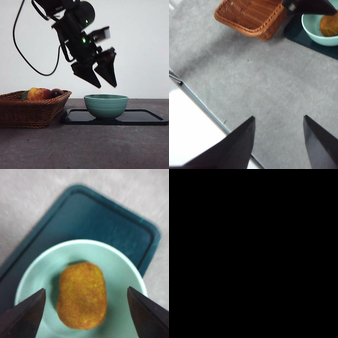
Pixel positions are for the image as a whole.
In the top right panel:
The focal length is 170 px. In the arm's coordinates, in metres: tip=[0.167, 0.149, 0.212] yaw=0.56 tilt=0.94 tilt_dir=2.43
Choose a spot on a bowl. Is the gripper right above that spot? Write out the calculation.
Bowl: pixel (316, 25)
Spot straight below the gripper: (320, 151)
Error right in the image ~ 0.025 m (measured parallel to the ground, though from here the point appears left of the landing spot)
Error up in the image ~ 0.255 m
Image right, in the arm's axes = (cos(yaw), sin(yaw)) = (cos(0.56), sin(0.56)) = (0.847, 0.531)
Image up, in the arm's axes = (-sin(yaw), cos(yaw)) = (-0.531, 0.847)
Move = error right * image right + error up * image up = 0.025 * (0.847, 0.531) + 0.255 * (-0.531, 0.847) = (-0.114, 0.229) m
New position = tip + move = (0.167, 0.149) + (-0.114, 0.229) = (0.053, 0.378) m
Distance to move = sqrt((-0.114)**2 + 0.229**2) = 0.256 m
Lined up (within 0.02 m)? 0.256 >= 0.02, so no
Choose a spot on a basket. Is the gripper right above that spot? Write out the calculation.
Basket: pixel (250, 12)
Spot straight below the gripper: (320, 151)
Error right in the image ~ -0.151 m
Error up in the image ~ 0.372 m
Image right, in the arm's axes = (cos(yaw), sin(yaw)) = (cos(0.56), sin(0.56)) = (0.847, 0.531)
Image up, in the arm's axes = (-sin(yaw), cos(yaw)) = (-0.531, 0.847)
Move = error right * image right + error up * image up = -0.151 * (0.847, 0.531) + 0.372 * (-0.531, 0.847) = (-0.325, 0.235) m
New position = tip + move = (0.167, 0.149) + (-0.325, 0.235) = (-0.158, 0.384) m
Distance to move = sqrt((-0.325)**2 + 0.235**2) = 0.401 m
Lined up (within 0.02 m)? 0.401 >= 0.02, so no
